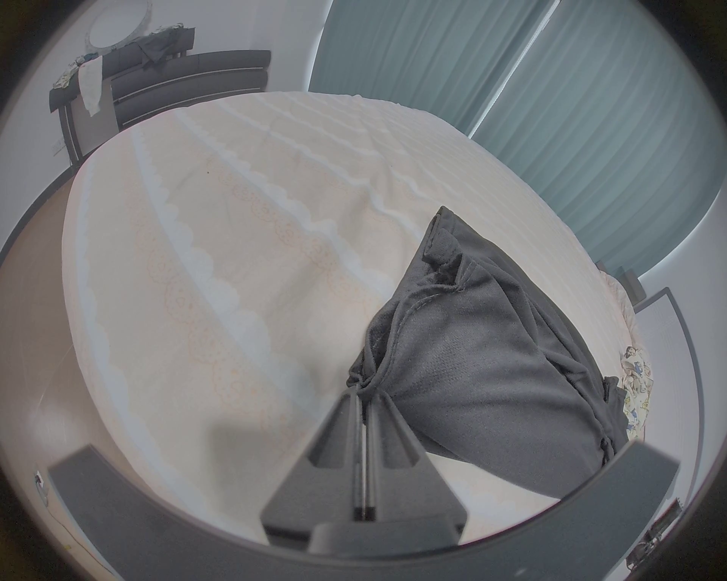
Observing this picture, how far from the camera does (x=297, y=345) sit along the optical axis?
0.303 feet

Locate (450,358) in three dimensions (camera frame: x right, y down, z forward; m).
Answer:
(0.055, 0.043, 0.114)

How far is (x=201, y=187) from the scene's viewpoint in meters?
0.119

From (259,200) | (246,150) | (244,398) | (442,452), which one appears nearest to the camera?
(244,398)

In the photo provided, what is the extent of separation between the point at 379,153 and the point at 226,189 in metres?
0.207

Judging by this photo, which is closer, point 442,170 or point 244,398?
point 244,398

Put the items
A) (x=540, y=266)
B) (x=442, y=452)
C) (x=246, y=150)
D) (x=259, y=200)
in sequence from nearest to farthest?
(x=442, y=452) < (x=259, y=200) < (x=246, y=150) < (x=540, y=266)

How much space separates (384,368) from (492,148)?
64.54 inches

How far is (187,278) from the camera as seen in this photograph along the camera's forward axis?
3.43 inches

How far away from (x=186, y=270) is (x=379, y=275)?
11.9cm

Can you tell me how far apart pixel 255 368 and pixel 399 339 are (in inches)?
3.01

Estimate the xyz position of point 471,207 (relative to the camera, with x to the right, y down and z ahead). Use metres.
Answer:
(0.157, -0.119, 0.249)

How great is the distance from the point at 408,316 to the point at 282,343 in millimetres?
75

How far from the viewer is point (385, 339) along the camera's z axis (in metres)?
0.107

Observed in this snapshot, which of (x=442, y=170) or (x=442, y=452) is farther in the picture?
(x=442, y=170)

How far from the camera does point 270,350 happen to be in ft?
0.285

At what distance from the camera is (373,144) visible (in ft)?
0.831

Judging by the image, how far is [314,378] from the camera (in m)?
0.087

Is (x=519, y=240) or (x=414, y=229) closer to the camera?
(x=414, y=229)

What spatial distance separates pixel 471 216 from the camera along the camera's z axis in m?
0.232

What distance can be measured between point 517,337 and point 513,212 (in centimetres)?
34.7

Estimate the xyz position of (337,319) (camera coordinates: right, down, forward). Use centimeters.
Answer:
(-1.4, 1.6, 10.6)

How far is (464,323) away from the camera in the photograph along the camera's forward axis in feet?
0.438
